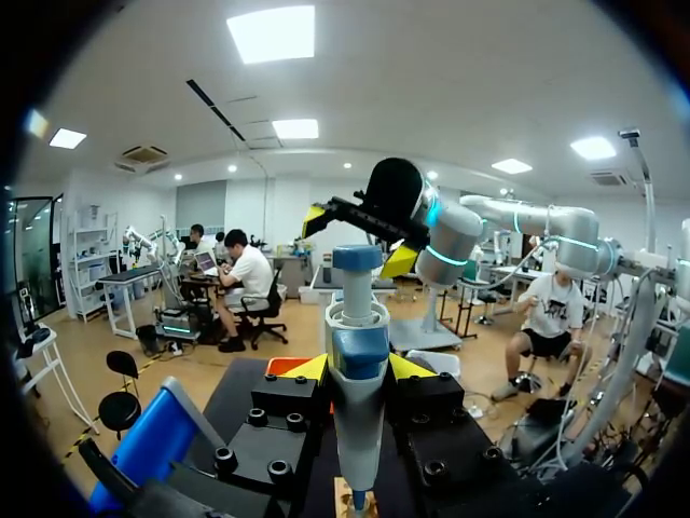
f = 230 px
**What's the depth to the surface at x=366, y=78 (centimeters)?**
155.3 centimeters

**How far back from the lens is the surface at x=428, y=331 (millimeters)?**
2512 millimeters

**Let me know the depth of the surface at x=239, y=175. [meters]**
4.497 meters

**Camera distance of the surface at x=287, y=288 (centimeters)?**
396.7 centimeters

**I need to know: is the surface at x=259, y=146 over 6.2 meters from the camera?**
no

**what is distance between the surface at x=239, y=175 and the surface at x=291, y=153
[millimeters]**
1954 millimeters

